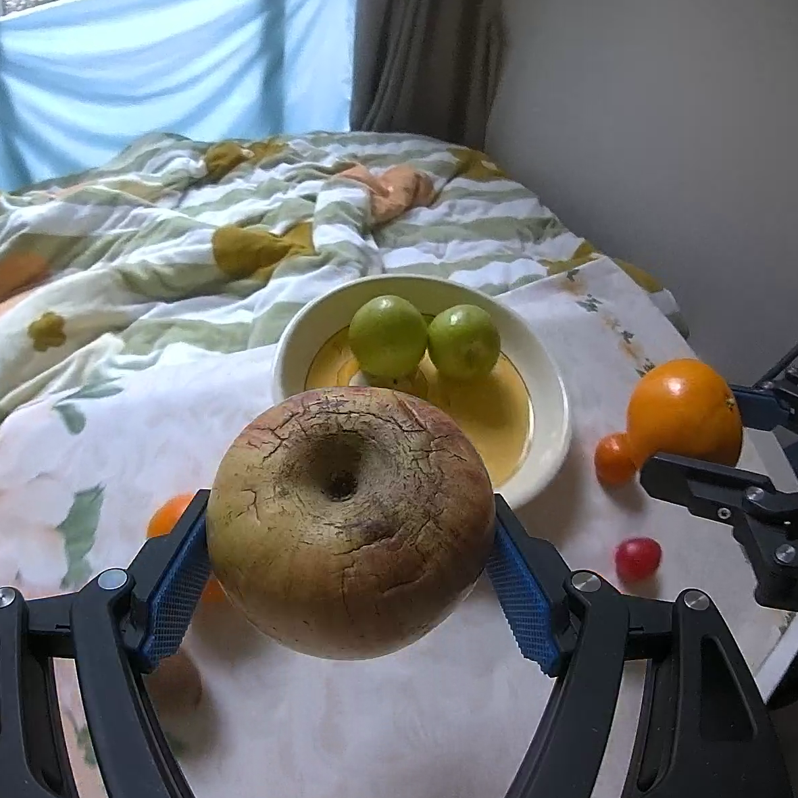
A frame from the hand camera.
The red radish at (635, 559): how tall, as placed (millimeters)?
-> 23 mm
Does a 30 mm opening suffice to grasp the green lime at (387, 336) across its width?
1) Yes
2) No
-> 2
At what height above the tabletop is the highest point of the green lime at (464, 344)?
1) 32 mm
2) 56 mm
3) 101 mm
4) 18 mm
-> 2
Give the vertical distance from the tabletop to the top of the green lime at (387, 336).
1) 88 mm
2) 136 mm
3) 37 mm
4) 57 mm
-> 4
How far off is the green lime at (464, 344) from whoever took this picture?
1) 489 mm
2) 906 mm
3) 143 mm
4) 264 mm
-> 4
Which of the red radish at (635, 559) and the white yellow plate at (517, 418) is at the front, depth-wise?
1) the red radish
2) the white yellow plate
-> 1
